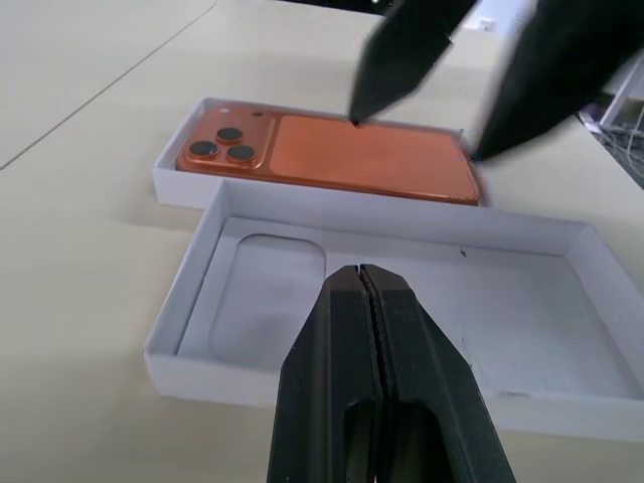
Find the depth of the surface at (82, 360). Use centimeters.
11.8cm or so.
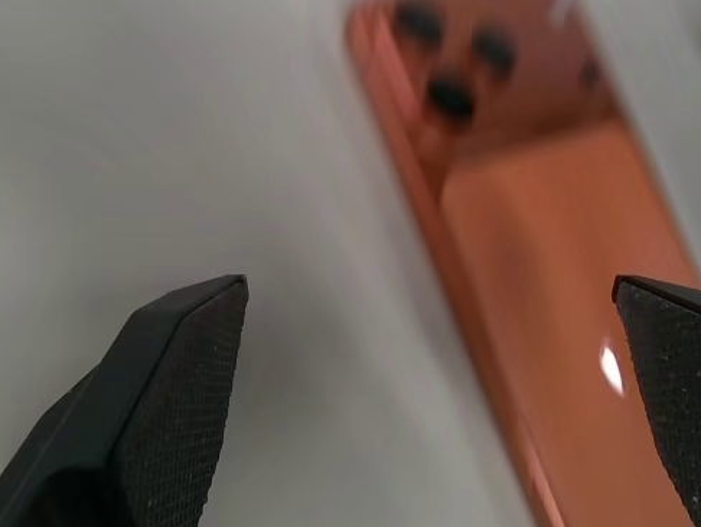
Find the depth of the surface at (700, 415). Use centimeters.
7.3cm or so.
